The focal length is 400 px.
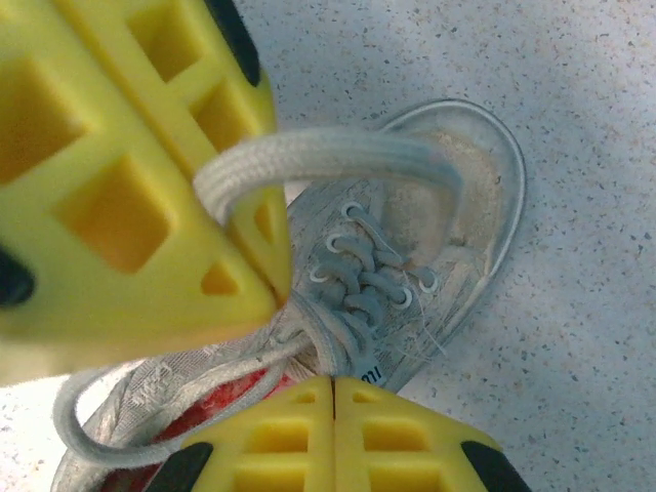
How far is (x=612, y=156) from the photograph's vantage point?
0.24 m

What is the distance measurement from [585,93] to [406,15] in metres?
0.12

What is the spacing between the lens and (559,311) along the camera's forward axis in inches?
8.39

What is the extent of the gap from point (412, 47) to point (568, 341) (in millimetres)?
194

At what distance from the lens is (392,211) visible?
0.587ft

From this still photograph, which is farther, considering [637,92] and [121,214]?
[637,92]

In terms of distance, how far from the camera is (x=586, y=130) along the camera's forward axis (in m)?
0.24

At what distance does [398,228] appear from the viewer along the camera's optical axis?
179mm

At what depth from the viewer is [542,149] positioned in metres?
0.24

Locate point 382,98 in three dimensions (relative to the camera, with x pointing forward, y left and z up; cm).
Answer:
(23.7, -3.2, 9.0)

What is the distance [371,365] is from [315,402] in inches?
2.85

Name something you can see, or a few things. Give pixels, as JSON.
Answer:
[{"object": "sneaker", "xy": [451, 205]}]

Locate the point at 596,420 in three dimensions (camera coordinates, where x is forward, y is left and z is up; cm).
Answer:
(20.0, -13.4, -8.6)

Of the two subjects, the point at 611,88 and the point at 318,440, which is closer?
the point at 318,440

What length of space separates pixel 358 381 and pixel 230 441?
0.103ft

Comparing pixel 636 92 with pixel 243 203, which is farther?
pixel 636 92

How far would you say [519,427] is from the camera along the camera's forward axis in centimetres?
19.6

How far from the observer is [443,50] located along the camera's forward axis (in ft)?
0.82
